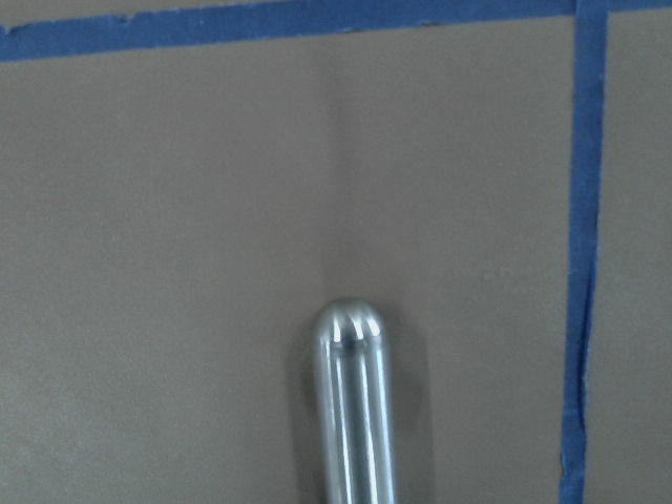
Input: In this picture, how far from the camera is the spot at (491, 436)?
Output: 0.178 m
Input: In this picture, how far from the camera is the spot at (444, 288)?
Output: 0.162 m
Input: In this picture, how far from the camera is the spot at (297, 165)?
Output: 0.150 m
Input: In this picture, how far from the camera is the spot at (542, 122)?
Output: 0.150 m
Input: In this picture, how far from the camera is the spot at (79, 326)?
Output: 0.160 m
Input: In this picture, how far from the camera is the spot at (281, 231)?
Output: 0.155 m
